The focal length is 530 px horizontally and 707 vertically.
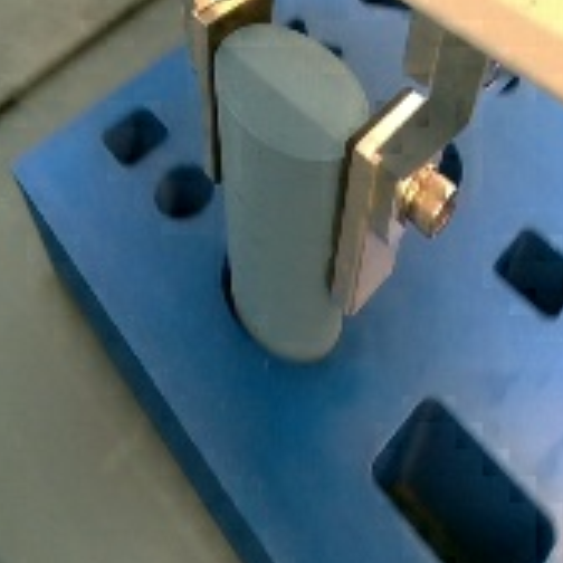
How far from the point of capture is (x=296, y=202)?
0.116 meters

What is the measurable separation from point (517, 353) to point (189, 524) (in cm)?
11.6

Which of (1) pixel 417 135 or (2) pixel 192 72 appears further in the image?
(2) pixel 192 72

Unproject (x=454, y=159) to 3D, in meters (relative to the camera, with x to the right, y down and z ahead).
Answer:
(0.065, -0.034, 0.202)

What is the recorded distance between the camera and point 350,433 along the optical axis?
0.146 metres

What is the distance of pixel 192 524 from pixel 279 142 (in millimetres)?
117

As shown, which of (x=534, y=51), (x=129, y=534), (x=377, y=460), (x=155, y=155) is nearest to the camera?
(x=534, y=51)

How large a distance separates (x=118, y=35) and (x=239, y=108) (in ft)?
0.826

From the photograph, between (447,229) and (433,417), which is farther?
(447,229)

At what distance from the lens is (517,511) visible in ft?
0.472

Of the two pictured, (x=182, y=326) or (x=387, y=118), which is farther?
(x=182, y=326)

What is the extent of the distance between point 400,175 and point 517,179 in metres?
0.111

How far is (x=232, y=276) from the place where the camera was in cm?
15.7

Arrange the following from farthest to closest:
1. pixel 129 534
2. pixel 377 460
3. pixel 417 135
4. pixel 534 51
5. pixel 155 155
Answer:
pixel 155 155, pixel 129 534, pixel 377 460, pixel 417 135, pixel 534 51

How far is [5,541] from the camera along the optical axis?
0.586 feet

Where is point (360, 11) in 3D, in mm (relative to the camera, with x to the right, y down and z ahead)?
(36, -93, 247)

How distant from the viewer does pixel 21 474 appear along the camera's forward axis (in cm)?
19.1

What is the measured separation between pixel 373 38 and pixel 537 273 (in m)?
0.104

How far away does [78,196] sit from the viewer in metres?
0.192

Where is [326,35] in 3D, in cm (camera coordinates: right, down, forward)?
(2.0, -8.2, 23.9)

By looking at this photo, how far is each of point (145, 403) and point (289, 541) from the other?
0.258 feet

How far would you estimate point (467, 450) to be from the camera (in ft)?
0.490

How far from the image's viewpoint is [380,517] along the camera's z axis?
134mm
